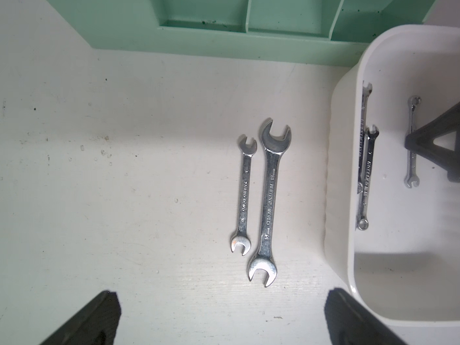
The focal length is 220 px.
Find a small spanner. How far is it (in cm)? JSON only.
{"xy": [372, 133], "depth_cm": 25.2}
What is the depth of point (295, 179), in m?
0.251
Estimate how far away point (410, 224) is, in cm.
25.8
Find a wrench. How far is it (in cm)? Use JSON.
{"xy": [239, 240], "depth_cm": 24.6}
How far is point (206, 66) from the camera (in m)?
0.242
